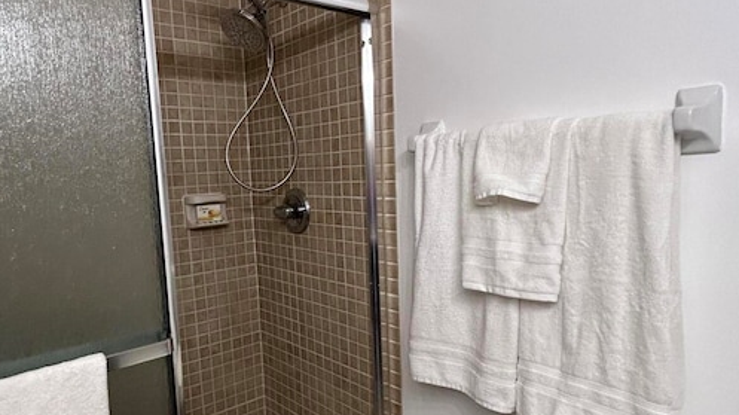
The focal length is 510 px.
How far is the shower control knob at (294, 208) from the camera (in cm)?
183.1
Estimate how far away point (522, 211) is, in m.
1.062
